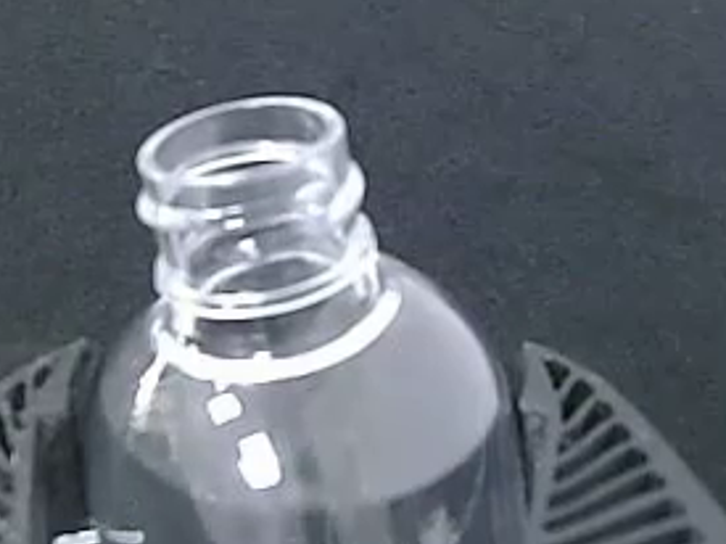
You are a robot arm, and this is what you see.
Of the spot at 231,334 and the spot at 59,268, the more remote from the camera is the spot at 59,268.
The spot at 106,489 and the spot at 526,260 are 0.191 m apart.
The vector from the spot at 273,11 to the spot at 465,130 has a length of 0.071 m.
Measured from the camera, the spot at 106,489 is 0.124 m away.
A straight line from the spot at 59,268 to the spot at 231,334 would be 0.179 m long.
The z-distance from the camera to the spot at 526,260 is 0.300 m.
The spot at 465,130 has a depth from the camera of 0.326 m.
